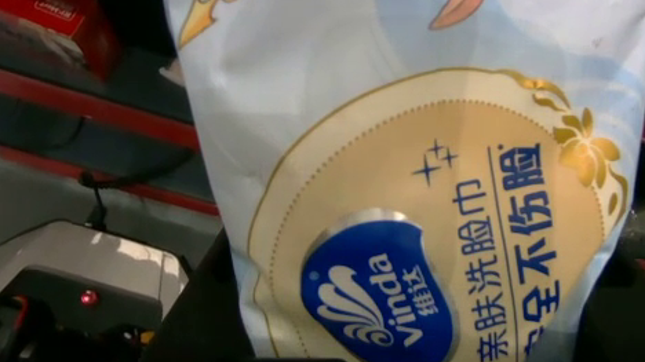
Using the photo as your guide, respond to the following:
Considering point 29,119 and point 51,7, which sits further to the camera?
point 29,119

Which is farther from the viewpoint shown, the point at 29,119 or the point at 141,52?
the point at 29,119

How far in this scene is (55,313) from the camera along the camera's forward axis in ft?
3.310

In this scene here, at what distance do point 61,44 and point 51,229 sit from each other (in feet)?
2.081

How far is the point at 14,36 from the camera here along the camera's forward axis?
64.3 cm

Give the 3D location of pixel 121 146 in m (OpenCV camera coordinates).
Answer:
(-0.450, -0.079, 1.067)

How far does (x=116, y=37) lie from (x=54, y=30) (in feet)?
0.336

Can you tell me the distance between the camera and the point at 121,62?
71.1cm

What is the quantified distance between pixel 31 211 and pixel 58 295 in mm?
233

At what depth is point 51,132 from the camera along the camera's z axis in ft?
3.474

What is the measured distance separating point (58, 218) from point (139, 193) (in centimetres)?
20.5

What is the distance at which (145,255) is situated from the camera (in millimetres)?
1105

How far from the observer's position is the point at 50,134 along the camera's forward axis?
41.66 inches

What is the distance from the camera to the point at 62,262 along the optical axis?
1055 millimetres

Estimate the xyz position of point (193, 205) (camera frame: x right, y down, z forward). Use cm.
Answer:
(-29.5, 5.7, 108.3)

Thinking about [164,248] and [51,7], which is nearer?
[51,7]

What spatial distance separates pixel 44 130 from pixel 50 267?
0.996 feet

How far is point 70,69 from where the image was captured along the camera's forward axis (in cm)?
69.1

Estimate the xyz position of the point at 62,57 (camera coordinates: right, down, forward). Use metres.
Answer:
(-0.359, -0.174, 0.657)

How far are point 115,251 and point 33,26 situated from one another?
0.623 meters

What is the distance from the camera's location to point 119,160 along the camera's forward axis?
1064 millimetres
